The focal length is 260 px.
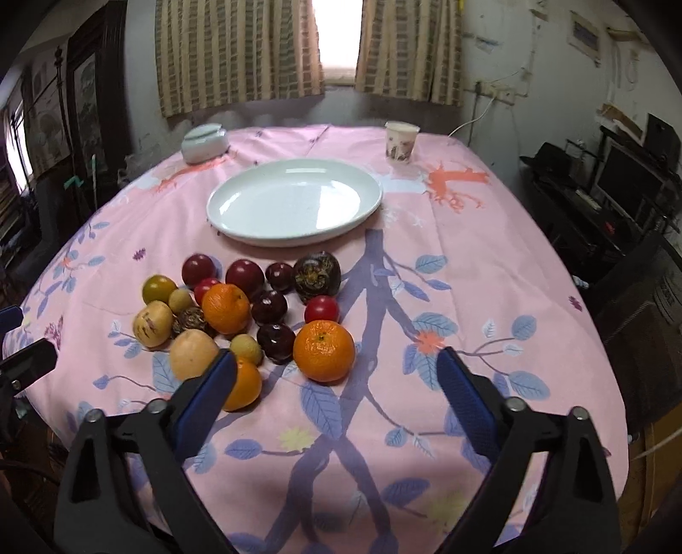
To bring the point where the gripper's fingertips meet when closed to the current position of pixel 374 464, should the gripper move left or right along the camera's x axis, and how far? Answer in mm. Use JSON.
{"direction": "right", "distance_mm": 22}

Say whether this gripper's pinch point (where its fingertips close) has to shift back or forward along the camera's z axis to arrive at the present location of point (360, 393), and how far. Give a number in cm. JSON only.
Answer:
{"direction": "forward", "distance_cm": 5.4}

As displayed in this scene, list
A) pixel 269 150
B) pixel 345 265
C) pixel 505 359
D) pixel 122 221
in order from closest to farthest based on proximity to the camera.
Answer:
pixel 505 359 → pixel 345 265 → pixel 122 221 → pixel 269 150

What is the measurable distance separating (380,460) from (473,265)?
9.39 inches

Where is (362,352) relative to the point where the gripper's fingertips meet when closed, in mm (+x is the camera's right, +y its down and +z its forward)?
(19, 25, 82)

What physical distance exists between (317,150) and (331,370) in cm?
54.6

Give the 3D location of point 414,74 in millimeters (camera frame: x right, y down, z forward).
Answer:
(303, -801, 765)

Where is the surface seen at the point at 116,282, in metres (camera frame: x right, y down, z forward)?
(-0.304, 0.006, 0.265)

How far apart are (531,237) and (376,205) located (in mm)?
252

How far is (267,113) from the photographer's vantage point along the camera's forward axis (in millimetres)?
1102

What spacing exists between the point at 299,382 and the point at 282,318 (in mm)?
57

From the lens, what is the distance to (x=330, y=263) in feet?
0.78

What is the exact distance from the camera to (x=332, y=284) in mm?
234

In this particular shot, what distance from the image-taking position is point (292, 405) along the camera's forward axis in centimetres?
17.7

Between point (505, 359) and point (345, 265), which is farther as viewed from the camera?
point (345, 265)

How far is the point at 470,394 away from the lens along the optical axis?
73 mm

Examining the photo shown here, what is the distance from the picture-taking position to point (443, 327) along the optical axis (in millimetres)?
223

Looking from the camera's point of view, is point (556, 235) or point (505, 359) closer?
point (505, 359)

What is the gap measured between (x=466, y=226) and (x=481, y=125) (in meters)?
1.05

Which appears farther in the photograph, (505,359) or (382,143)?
(382,143)

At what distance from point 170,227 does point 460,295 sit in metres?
0.42

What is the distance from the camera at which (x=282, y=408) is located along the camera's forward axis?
6.85 inches

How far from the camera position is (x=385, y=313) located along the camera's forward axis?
0.24m

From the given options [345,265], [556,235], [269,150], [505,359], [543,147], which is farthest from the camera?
[556,235]

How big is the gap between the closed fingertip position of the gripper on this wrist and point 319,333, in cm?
5.6

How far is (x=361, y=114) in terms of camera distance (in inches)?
42.08

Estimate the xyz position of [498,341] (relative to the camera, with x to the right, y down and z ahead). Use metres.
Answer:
(0.149, 0.059, 0.205)
